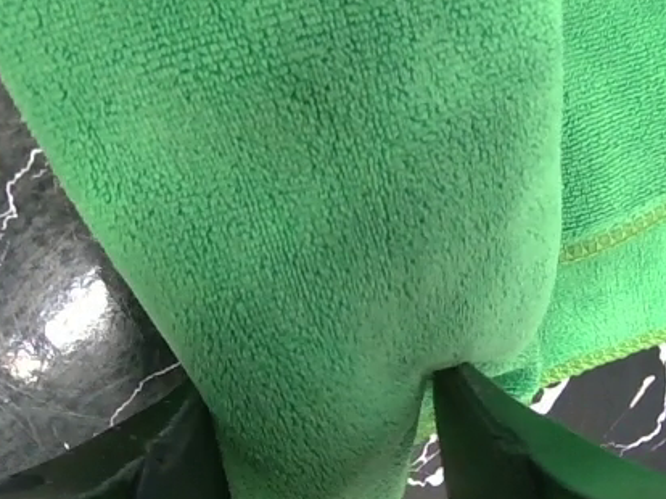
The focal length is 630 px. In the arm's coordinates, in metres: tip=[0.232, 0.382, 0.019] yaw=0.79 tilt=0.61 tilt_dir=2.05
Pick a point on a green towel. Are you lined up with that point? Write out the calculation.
Green towel: at (380, 140)
Spot straight below the gripper: (335, 367)
Offset right in the image ≈ 0.002 m
Offset up in the image ≈ 0.054 m
Image right, in the arm's axes = (cos(yaw), sin(yaw)) = (cos(0.79), sin(0.79)) = (0.704, 0.710)
Image up, in the arm's axes = (-sin(yaw), cos(yaw)) = (-0.710, 0.704)
Move = offset right × image right + offset up × image up = 0.002 × (0.704, 0.710) + 0.054 × (-0.710, 0.704) = (-0.037, 0.039) m
Target = tip + move = (0.232, 0.382) + (-0.037, 0.039) = (0.195, 0.421) m
Length of the move = √((-0.037)² + 0.039²) = 0.054 m
Lined up (within 0.02 m)? 0.054 ≥ 0.02, so no
